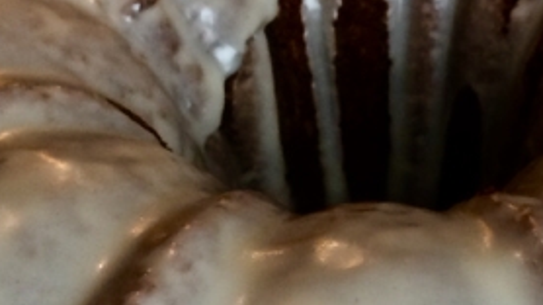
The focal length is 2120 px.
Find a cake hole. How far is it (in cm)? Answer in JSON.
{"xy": [295, 98], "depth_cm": 45.9}
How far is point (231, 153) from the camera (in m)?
0.46
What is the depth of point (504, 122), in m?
0.45
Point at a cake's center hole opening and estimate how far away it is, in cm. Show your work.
Location: (360, 98)
Edge pixels: (231, 79), (516, 122)
Apparent size = √((516 - 231)² + (122 - 79)²) = 288 px
True size ≈ 6.3 cm
Distance from the camera = focal length · true size / apparent size = 2120 · 6.3 / 288 = 46.4 cm
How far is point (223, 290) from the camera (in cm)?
35.0
